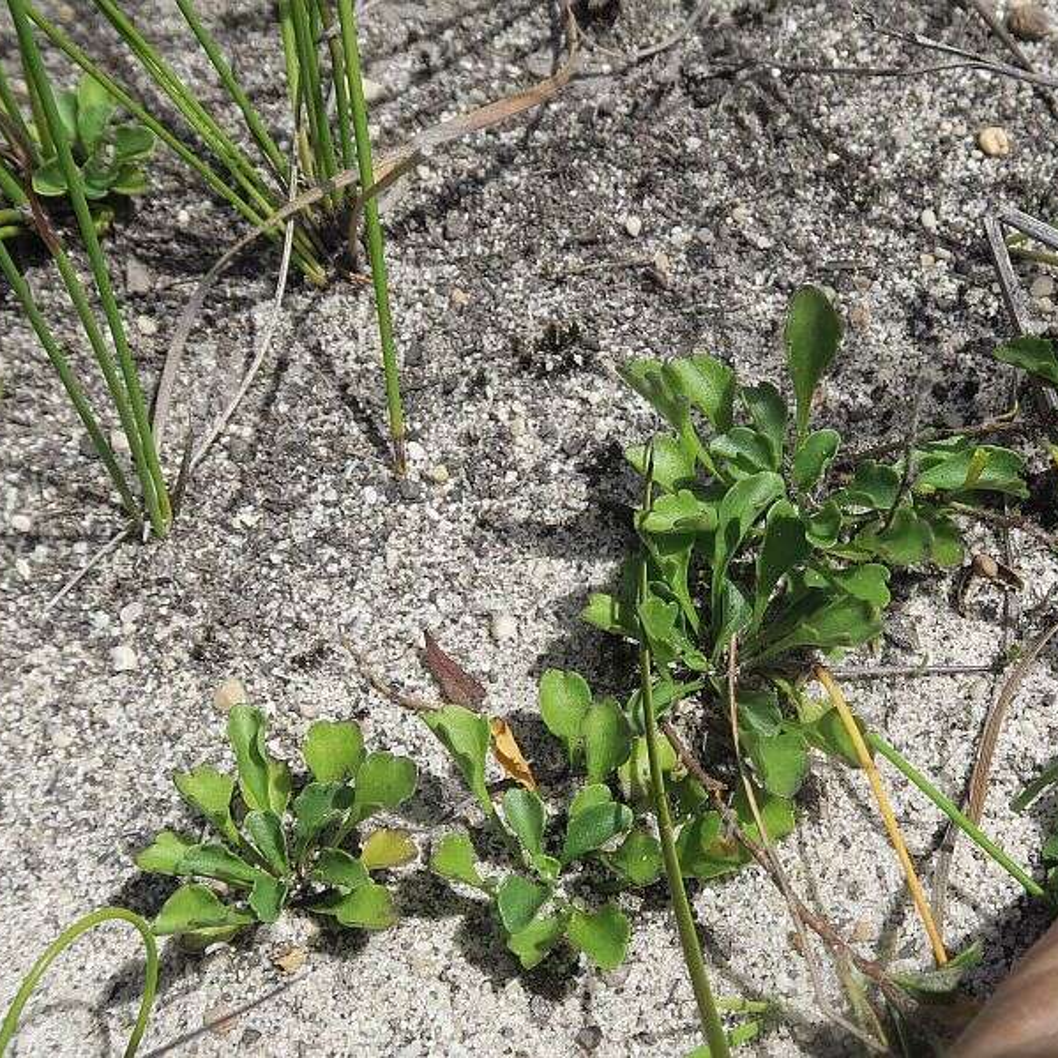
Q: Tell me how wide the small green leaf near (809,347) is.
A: 0.3 in
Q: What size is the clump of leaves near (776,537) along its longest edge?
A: 2.4 in
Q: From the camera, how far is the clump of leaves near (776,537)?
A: 8.0 in
